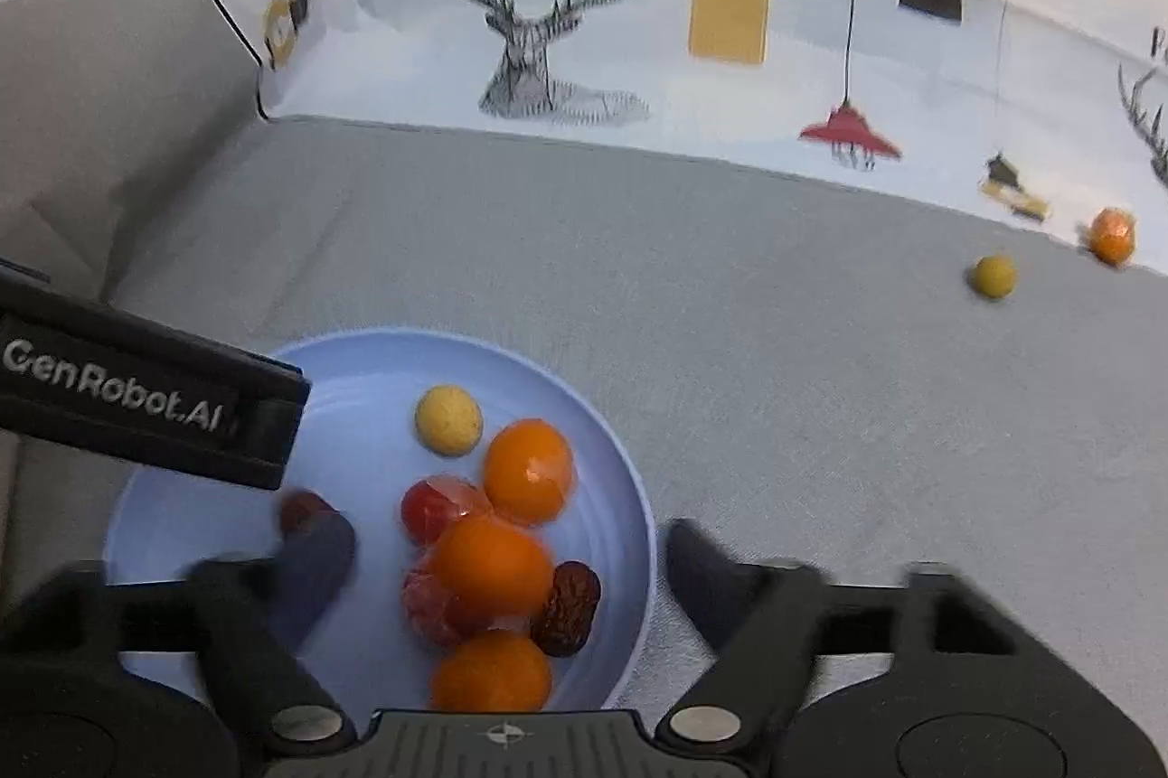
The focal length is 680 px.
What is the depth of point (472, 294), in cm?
34.1
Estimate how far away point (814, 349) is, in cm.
30.7
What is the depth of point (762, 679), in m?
0.06
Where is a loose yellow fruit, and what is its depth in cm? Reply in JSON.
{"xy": [993, 276], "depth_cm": 31.6}
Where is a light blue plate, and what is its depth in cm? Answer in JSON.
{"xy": [605, 487], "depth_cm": 24.4}
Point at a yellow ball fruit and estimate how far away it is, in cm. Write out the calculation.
Position in the image: (448, 421)
Opposite edges: (448, 384), (448, 457)
Apparent span = 457 − 384 = 73 px
Real span ≈ 2.9 cm
Depth = focal length × real span / apparent span = 680 × 2.9 / 73 = 27.0 cm
